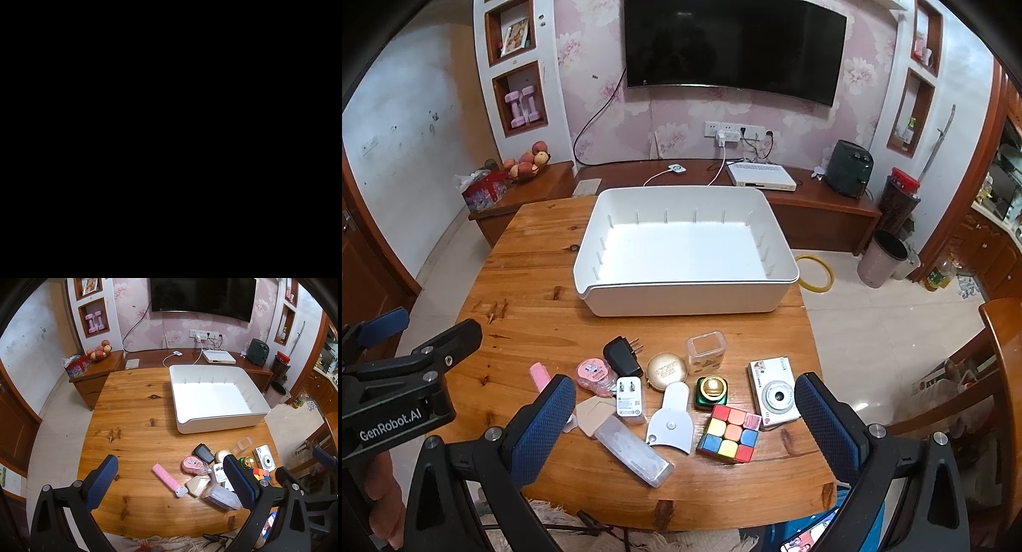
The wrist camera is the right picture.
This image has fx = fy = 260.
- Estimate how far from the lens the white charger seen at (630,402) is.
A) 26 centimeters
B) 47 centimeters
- A
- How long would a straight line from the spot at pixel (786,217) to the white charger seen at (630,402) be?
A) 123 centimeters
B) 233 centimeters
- A
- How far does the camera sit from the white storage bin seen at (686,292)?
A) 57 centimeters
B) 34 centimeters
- B
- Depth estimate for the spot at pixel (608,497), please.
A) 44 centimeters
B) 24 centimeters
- B
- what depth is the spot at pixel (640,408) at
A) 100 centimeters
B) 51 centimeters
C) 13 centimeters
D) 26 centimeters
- D
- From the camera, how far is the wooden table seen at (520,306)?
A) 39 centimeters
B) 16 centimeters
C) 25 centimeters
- A
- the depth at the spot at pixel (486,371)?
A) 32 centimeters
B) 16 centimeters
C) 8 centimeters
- A
